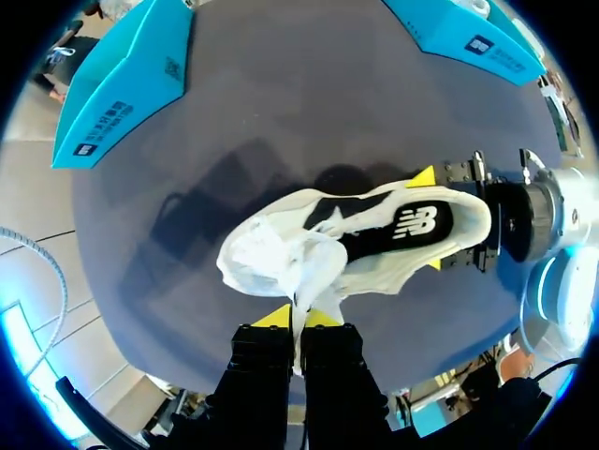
Input: Which sits closer to the camera, point (x=273, y=126) or point (x=182, y=262), in this frame?
Output: point (x=273, y=126)
Input: Estimate the camera's range to point (x=165, y=260). Answer in centimetres. Number only.
Output: 28.2
Input: So is point (x=177, y=299) further from the camera than 40 cm, would you say? Write 1 for yes and 0 for no.
Output: 0
Input: Taking depth into account, what's the distance between point (x=273, y=126) and point (x=177, y=299) in centimetres? Number only.
Output: 32.3
Input: Please give distance of point (x=182, y=262) from point (x=464, y=180). Answer in centimetres. Number only.
Output: 39.4
Input: What's the depth of point (x=464, y=180) in this frame in centimetres? Number only.
Output: 14.7
